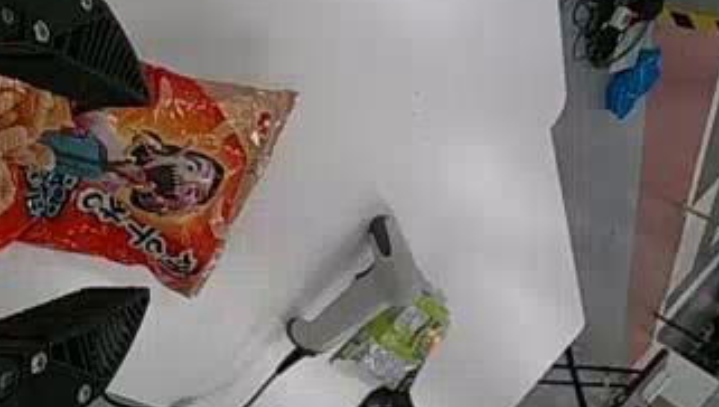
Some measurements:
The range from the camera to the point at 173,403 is 476 millimeters.
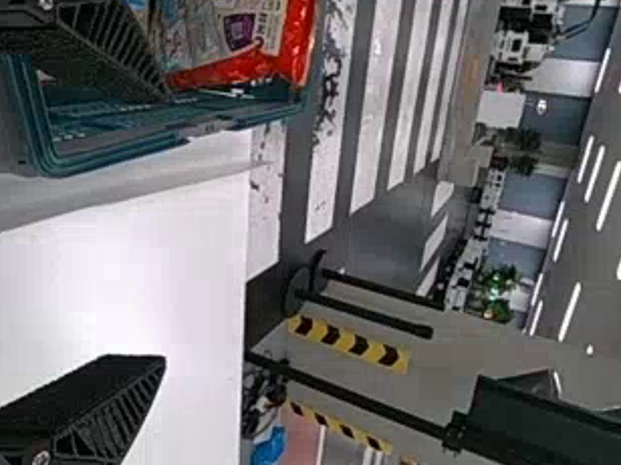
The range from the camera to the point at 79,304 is 463 millimeters.
